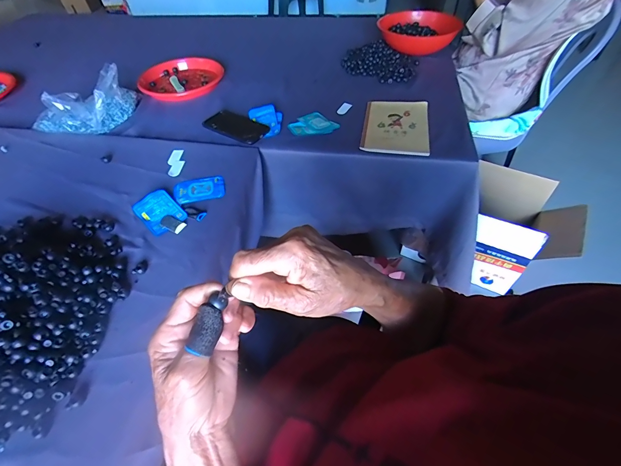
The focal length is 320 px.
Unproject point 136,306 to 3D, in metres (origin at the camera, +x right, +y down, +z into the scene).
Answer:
(-0.251, 0.107, 0.467)

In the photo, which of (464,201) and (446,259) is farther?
(446,259)

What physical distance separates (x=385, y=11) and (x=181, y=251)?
2.639m

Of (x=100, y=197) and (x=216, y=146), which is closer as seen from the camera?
(x=100, y=197)

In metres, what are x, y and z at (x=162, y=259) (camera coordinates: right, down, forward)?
(-0.240, 0.042, 0.524)

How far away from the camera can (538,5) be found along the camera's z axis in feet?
2.530

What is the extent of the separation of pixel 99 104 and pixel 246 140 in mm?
359

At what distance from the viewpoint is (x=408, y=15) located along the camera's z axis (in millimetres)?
1011

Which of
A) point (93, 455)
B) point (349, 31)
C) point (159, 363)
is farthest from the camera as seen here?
point (349, 31)

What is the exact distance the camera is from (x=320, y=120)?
75.8cm

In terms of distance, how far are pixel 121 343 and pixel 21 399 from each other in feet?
0.366

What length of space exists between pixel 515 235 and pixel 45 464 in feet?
3.324

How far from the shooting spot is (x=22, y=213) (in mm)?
600

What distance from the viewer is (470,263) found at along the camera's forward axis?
80.3 centimetres

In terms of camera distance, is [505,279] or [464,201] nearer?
[464,201]

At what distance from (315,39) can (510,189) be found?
84.6 centimetres

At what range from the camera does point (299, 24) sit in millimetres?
1249

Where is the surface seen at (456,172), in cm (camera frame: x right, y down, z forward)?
(30.4, -12.7, 67.1)

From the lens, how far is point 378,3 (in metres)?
2.368

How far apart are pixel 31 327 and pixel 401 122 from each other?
2.514 ft

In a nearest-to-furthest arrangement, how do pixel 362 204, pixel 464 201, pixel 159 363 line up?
pixel 159 363 < pixel 464 201 < pixel 362 204

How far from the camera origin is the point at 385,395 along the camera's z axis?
262mm

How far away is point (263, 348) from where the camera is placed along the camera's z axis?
16.05 inches
